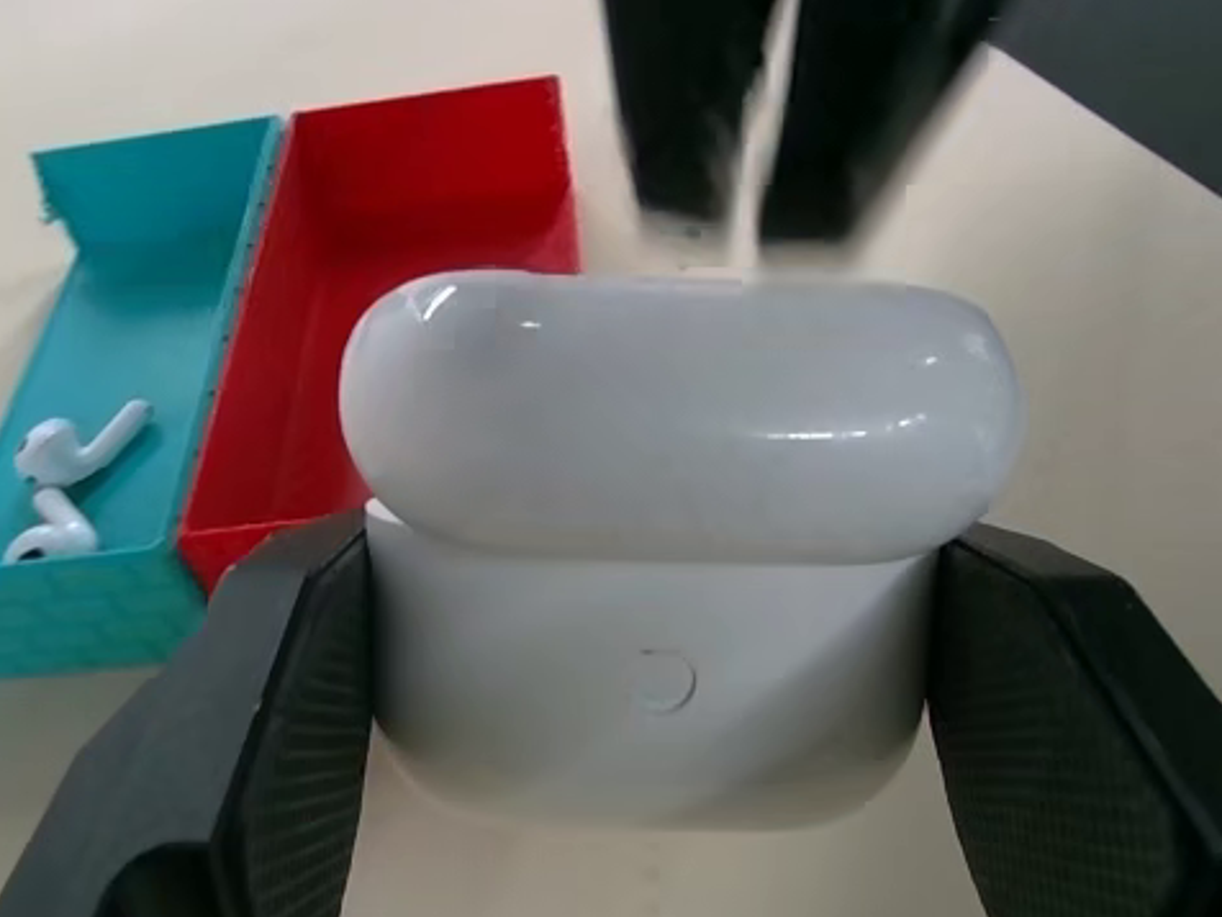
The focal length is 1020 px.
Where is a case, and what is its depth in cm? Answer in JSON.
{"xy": [668, 535], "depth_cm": 7.9}
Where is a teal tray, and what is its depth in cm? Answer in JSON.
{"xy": [93, 319], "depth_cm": 35.4}
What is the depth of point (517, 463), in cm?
7.7
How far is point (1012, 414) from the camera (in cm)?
8.2
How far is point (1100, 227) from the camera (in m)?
0.326
